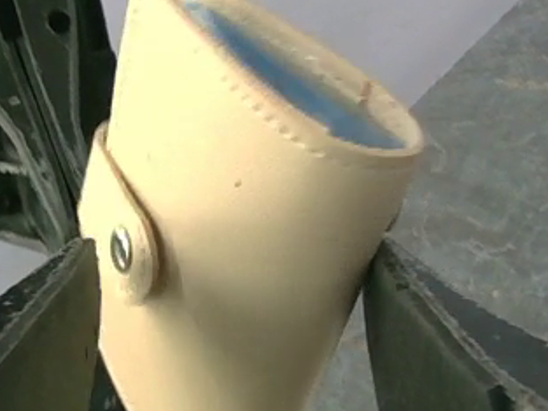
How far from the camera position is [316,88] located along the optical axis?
13.5cm

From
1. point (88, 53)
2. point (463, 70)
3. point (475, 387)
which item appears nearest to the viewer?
point (475, 387)

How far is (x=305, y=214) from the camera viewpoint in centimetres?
12.2

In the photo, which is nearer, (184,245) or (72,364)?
(72,364)

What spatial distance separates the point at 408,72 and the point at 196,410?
0.735 metres

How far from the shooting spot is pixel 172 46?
13.0 centimetres

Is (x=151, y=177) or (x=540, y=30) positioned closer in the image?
(x=151, y=177)

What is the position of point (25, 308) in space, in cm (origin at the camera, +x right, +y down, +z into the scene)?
(-3.5, 1.4, 10.4)

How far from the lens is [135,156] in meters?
0.143

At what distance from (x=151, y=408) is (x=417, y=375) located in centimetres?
8.5

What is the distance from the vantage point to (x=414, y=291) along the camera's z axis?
114mm

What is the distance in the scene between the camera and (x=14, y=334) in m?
0.095

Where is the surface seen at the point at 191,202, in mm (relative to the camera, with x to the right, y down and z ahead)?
(-15, -1, 133)

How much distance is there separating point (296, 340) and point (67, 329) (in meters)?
0.050

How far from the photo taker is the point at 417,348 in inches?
3.59

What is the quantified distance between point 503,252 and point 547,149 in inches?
3.76

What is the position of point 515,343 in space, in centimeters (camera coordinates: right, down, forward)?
(2.9, 1.7, 9.4)

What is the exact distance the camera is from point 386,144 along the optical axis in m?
0.129

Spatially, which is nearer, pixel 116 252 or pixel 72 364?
pixel 72 364

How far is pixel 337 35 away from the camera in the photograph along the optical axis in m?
0.807

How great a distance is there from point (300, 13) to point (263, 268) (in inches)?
27.32

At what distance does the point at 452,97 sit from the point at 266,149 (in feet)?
2.067

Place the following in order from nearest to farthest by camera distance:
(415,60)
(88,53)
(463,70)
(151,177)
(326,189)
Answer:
(326,189) → (151,177) → (88,53) → (463,70) → (415,60)
